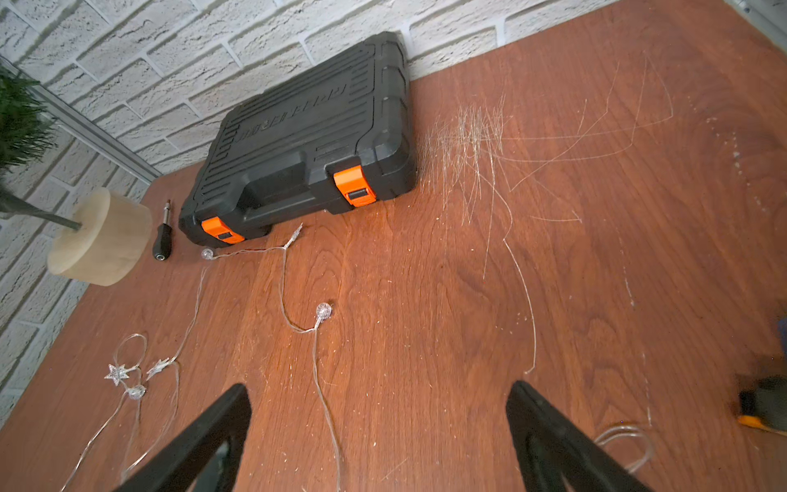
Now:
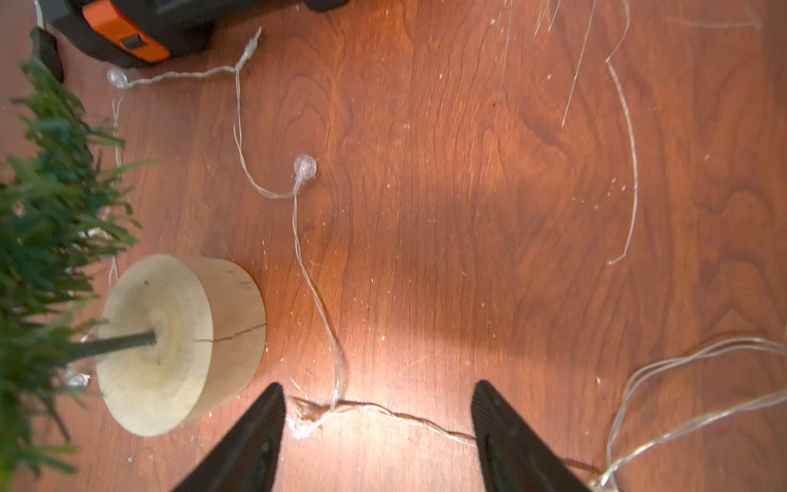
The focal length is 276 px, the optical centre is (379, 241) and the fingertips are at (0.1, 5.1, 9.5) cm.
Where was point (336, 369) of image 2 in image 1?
[339, 475]
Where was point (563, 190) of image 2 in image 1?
[489, 322]
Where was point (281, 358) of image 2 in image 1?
[296, 468]
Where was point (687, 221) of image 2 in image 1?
[568, 340]
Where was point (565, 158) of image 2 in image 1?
[487, 300]
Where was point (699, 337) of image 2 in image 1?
[594, 428]
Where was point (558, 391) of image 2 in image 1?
[505, 483]
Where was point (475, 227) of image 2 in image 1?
[436, 350]
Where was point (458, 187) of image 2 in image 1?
[423, 321]
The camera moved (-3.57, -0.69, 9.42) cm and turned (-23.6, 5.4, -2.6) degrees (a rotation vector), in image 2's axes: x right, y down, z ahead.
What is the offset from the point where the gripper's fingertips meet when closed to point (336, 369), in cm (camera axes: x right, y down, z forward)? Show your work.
Match in image 1: (339, 475)
Lens distortion: small, but non-square pixels can throw off triangulation
Depth by eye ~ 18.7 cm
Right of the camera ~ -2.9 cm
Down from the camera ~ 8.1 cm
Offset = (right, down, depth) - fingertips = (-2.9, 8.1, 18.7) - (0.1, 5.1, 9.5) = (-3.0, 3.0, 9.2) cm
If I closed now, would that point be between the fingertips? no
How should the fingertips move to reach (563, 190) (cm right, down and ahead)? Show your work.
Match in image 1: (489, 322)
Lens distortion: small
Without the rotation = (489, 322) rotated by (23.6, -5.4, 2.6) degrees = (455, 209)
Disparity in x = 455 - 563 = -108 px
Pixels from centre = 455 - 379 = 76 px
Depth = (focal length * move right - pixels from centre * move ahead) / disparity = (276 * (-3.57) - 76 * 9.42) / (-108) = (-985.32 - 715.92) / (-108) = -1701.24 / (-108) = 15.8 cm
Right of the camera ~ 10.6 cm
Down from the camera ~ -2.7 cm
Offset = (right, down, depth) - fingertips = (10.6, -2.7, 15.8) - (0.1, 5.1, 9.5) = (10.5, -7.8, 6.3) cm
If I closed now, would that point be between the fingertips? no
